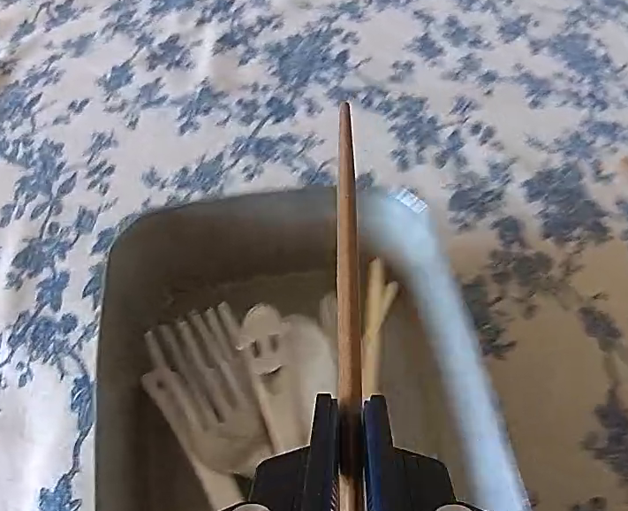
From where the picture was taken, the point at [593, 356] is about two hundred twenty-two millimetres away.
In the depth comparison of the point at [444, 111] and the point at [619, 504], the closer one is the point at [619, 504].
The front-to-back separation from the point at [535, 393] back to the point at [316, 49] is one hundred seventy-five millimetres.
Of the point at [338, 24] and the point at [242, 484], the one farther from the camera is the point at [338, 24].
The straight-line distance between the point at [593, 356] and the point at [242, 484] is one hundred sixty-four millimetres.
